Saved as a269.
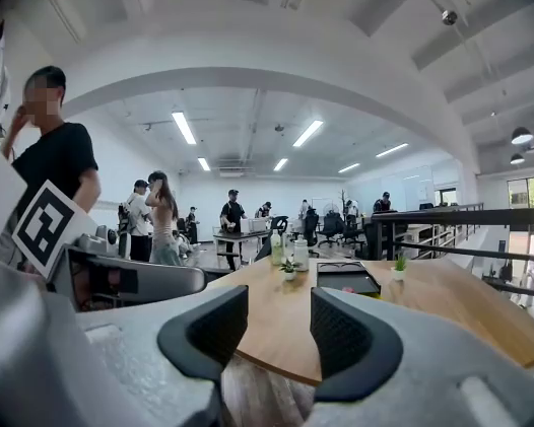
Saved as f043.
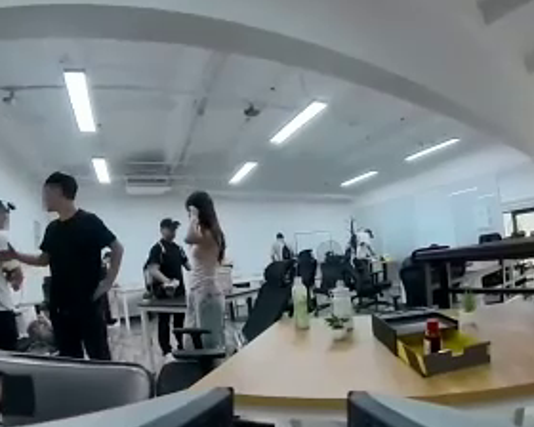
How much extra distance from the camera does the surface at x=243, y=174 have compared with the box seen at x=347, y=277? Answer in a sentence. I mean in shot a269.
The surface at x=243, y=174 is farther by 18.2 feet.

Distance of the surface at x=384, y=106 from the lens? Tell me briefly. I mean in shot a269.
Roughly 3.8 feet.

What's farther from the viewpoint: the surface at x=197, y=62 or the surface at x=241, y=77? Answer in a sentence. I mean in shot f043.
I think the surface at x=241, y=77.

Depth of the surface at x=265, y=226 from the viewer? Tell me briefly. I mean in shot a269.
Roughly 9.5 feet from the viewpoint.

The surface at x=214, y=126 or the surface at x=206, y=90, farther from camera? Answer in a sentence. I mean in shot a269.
I'd go with the surface at x=214, y=126.

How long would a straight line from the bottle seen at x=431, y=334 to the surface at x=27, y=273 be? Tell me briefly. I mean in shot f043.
Roughly 20.9 feet.

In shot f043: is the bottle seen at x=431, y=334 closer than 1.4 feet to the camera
no

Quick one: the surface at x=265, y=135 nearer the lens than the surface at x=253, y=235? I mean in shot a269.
no

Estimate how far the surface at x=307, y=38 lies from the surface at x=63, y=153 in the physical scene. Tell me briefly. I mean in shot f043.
approx 16.6 feet

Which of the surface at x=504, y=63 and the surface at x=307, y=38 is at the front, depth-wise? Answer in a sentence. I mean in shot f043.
The surface at x=307, y=38 is closest.

